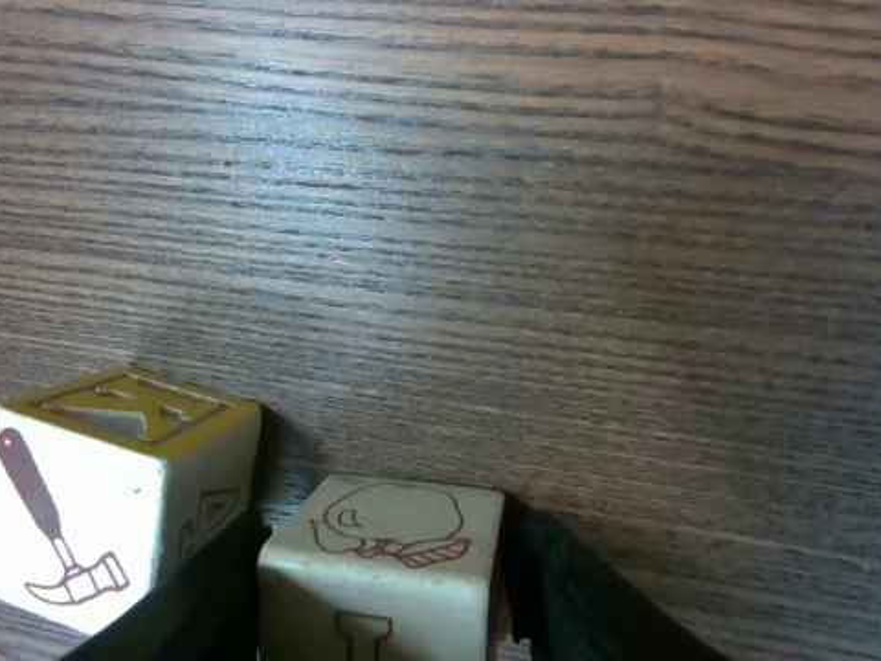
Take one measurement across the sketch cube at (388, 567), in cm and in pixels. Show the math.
Actual size ≈ 3.1 cm
Endpoints: (257, 567), (500, 567)
Apparent size = 500 - 257 = 243 px
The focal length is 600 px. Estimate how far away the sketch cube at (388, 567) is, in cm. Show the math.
Depth = focal length · actual size / apparent size = 600 · 3.1 / 243 = 7.7 cm
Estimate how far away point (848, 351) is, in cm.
8.5
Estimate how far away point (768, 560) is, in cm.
9.1
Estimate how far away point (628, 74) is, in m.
0.09
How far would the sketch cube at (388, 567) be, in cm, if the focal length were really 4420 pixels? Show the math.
Depth = focal length · actual size / apparent size = 4420 · 3.1 / 243 = 56.4 cm
